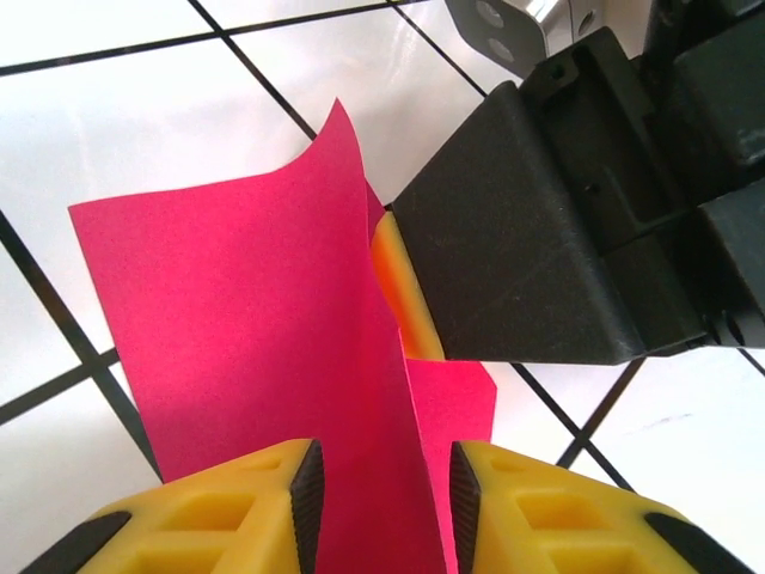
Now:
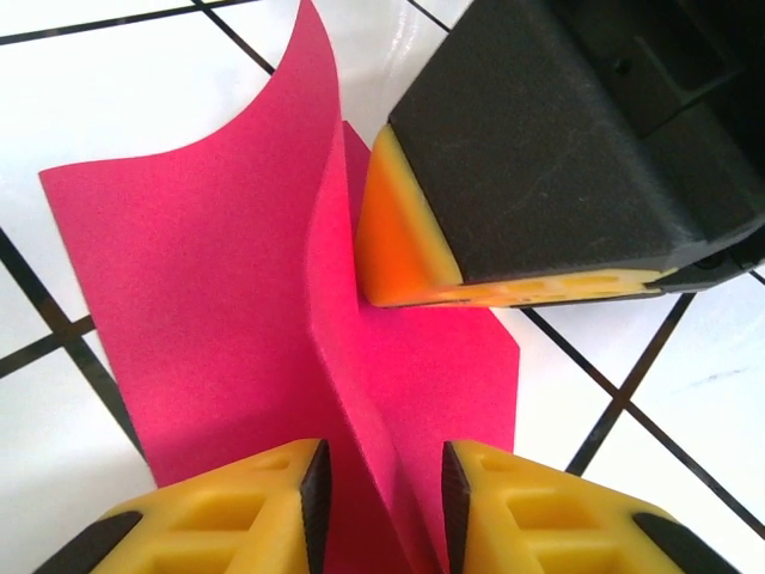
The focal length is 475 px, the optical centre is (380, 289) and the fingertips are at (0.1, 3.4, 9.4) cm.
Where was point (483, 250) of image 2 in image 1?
[463, 337]
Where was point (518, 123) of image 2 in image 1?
[500, 232]
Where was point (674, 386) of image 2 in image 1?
[629, 428]
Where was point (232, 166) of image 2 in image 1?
[256, 217]
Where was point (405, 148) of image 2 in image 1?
[404, 236]
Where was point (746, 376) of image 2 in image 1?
[692, 420]
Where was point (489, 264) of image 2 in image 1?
[467, 350]
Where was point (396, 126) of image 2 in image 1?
[397, 215]
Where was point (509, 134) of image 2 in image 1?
[493, 240]
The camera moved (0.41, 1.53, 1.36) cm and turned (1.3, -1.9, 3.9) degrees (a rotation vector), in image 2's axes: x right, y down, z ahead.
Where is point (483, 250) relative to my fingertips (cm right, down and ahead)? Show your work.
Same point in image 1: (463, 337)
Lens distortion: small
With the camera's turn undone = (463, 337) rotated by (-1.3, 1.9, -3.9) degrees = (483, 342)
Shift in y = 342 − 250 = 92 px
Pixels from centre = 342 − 289 = 53 px
Depth = (focal length × move down − pixels from centre × move ahead) ÷ shift = (475 × 1.53 − 53 × 1.36) ÷ 92 = (726.75 − 72.08) ÷ 92 = 654.67 ÷ 92 = 7.1 cm
Right of the camera = (x − centre x) × depth ÷ focal length = (483 − 380) × 7.1 ÷ 475 = 1.5 cm
Down from the camera = (y − centre y) × depth ÷ focal length = (250 − 289) × 7.1 ÷ 475 = -0.6 cm
Offset = (right, down, depth) − fingertips = (1.5, -0.6, 7.1) − (0.1, 3.4, 9.4) = (1.4, -4.0, -2.3) cm
Is that point where the fingertips would close? no
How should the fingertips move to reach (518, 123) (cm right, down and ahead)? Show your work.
Same point in image 1: (500, 232)
Lens distortion: small
With the camera's turn undone = (500, 232) rotated by (-1.3, 1.9, -3.9) degrees = (513, 234)
Shift in y = 234 − 123 = 111 px
Pixels from centre = 234 − 289 = -55 px
Depth = (focal length × move down − pixels from centre × move ahead) ÷ shift = (475 × 1.53 − (-55) × 1.36) ÷ 111 = (726.75 − (-74.8)) ÷ 111 = 801.55 ÷ 111 = 7.2 cm
Right of the camera = (x − centre x) × depth ÷ focal length = (518 − 380) × 7.2 ÷ 475 = 2.1 cm
Down from the camera = (y − centre y) × depth ÷ focal length = (123 − 289) × 7.2 ÷ 475 = -2.5 cm
Offset = (right, down, depth) − fingertips = (2.1, -2.5, 7.2) − (0.1, 3.4, 9.4) = (2.0, -5.9, -2.2) cm
Is that point where the fingertips would close? no
